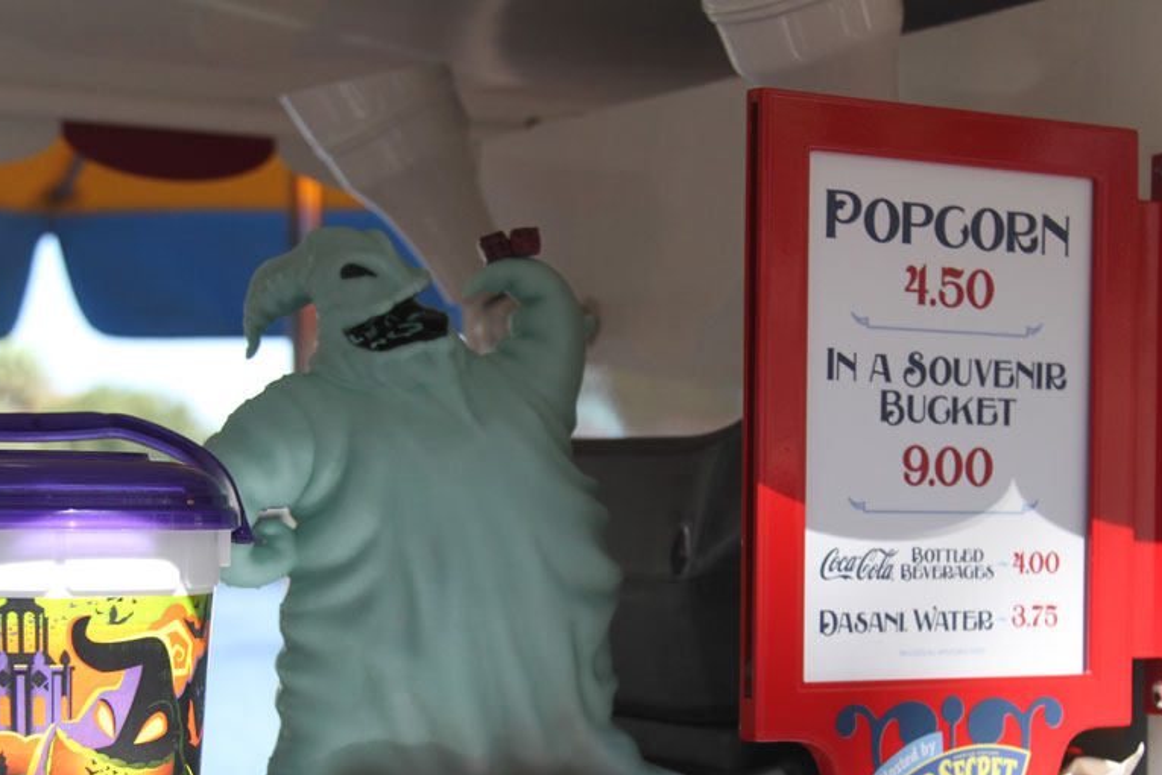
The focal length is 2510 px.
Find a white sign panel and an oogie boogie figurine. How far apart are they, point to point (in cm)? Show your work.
White sign panel: at (945, 423), depth ≈ 146.5 cm
Oogie boogie figurine: at (430, 549), depth ≈ 139.8 cm
Gap across the image ≈ 30.5 cm
Depth gap = 146.5 − 139.8 = 6.7 cm
Straight-line distance = √(gap across the image² + depth gap²) = √(30.5² + 6.7²) = 31.2 cm
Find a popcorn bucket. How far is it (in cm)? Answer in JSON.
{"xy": [44, 684], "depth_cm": 120.7}
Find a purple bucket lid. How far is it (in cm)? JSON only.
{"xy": [40, 480], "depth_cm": 120.6}
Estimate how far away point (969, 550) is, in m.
1.48
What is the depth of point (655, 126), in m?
1.71
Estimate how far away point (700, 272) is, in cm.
165.7
